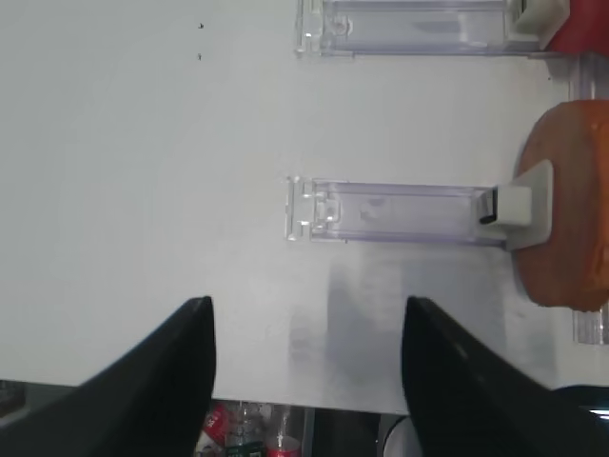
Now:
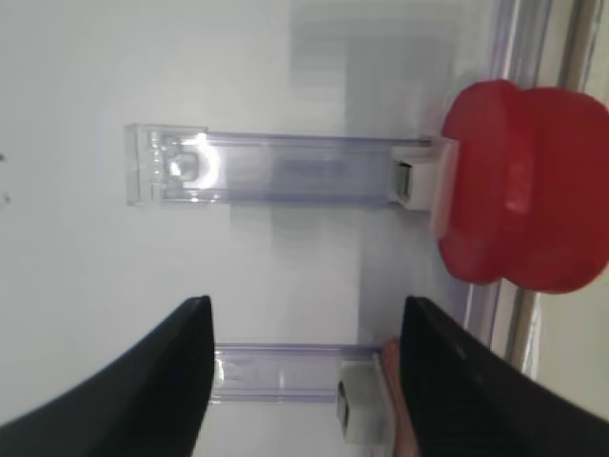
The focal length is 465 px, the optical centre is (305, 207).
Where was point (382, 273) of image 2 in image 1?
[507, 115]
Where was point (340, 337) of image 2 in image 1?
[471, 178]
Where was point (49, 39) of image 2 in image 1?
out of view
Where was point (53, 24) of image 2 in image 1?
out of view
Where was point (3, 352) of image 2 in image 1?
[167, 190]
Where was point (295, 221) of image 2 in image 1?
[426, 70]
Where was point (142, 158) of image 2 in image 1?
[304, 23]
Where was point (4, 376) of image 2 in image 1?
[162, 214]
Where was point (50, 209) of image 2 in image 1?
[229, 65]
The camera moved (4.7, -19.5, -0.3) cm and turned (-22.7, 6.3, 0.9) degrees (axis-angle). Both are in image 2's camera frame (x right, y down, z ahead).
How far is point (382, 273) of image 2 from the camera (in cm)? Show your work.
Match in image 1: (507, 115)
Lens distortion: small
Corrected for the turn = (507, 115) rotated by (22.7, -6.3, -0.9) degrees = (475, -99)
Shift in y = -99 - 273 = -372 px
Pixels from centre = -99 - 207 = -306 px
Depth = (focal length * move down - pixels from centre * move ahead) / shift = (465 * (-19.5) - (-306) * (-0.3)) / (-372) = (-9067.5 - 91.8) / (-372) = -9159.3 / (-372) = 24.6 cm
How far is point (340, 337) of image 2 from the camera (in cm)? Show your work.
Match in image 1: (471, 178)
Lens distortion: small
Corrected for the turn = (471, 178) rotated by (22.7, -6.3, -0.9) degrees = (428, -21)
Shift in y = -21 - 337 = -358 px
Pixels from centre = -21 - 207 = -228 px
Depth = (focal length * move down - pixels from centre * move ahead) / shift = (465 * (-19.5) - (-228) * (-0.3)) / (-358) = (-9067.5 - 68.4) / (-358) = -9135.9 / (-358) = 25.5 cm
